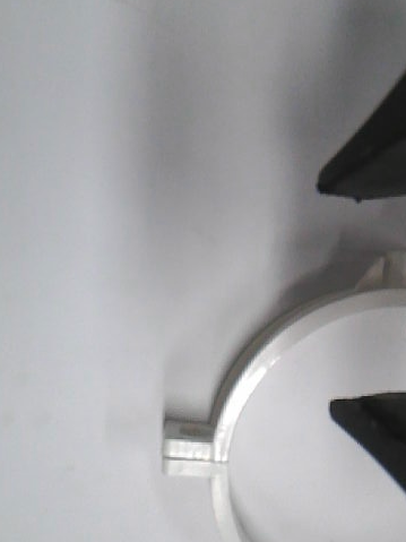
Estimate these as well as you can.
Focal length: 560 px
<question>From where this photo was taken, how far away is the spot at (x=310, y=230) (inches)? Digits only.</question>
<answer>7.6</answer>
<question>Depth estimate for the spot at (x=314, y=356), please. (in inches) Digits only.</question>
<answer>7.7</answer>
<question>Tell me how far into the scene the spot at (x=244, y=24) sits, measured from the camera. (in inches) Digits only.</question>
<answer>7.5</answer>
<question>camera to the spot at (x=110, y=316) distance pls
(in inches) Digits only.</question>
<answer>7.5</answer>
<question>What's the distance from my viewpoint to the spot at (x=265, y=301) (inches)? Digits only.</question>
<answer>7.6</answer>
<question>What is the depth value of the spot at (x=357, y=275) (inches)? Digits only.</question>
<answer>7.6</answer>
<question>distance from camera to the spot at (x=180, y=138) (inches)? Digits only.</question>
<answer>7.5</answer>
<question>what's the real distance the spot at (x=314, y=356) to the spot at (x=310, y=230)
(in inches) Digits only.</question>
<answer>1.8</answer>
